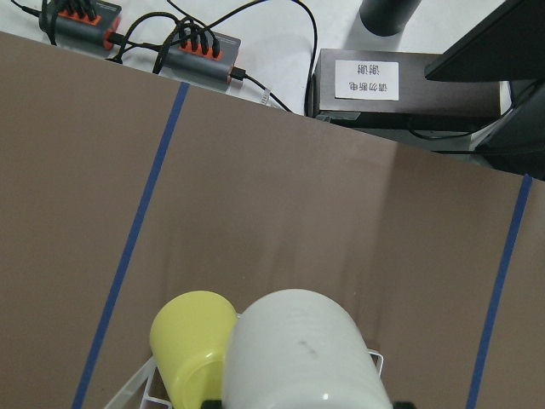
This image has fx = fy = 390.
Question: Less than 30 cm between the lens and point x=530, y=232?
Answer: no

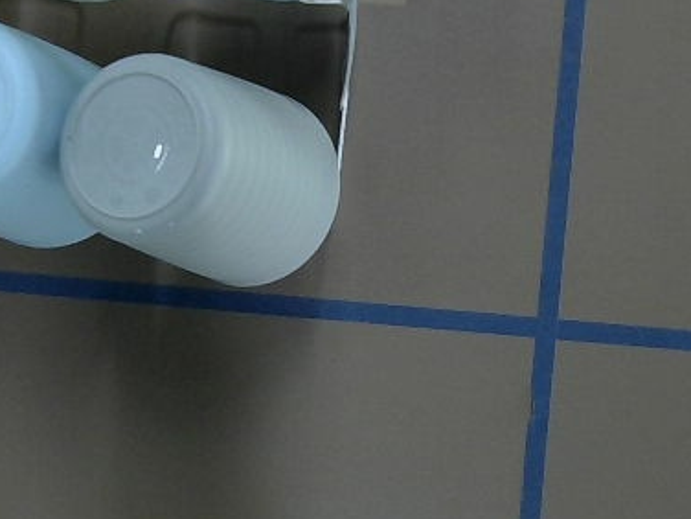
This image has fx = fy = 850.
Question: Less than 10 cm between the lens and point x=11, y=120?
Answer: no

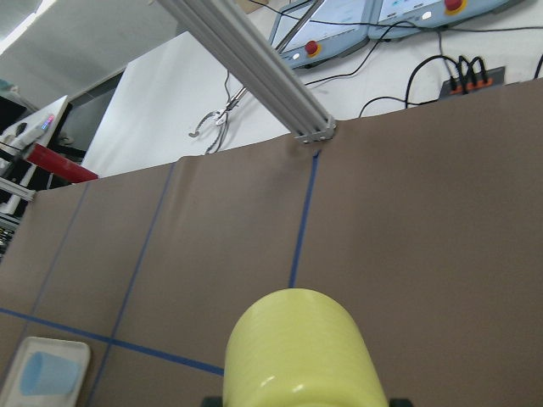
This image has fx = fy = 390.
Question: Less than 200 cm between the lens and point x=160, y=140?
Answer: yes

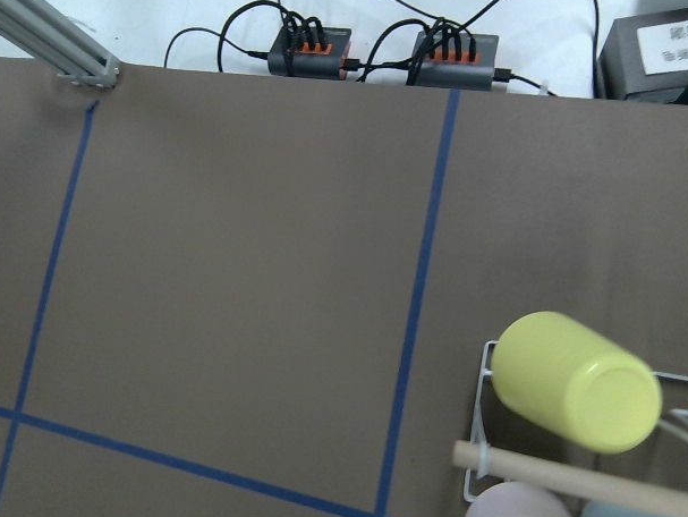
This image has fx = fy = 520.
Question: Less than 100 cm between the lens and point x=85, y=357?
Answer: yes

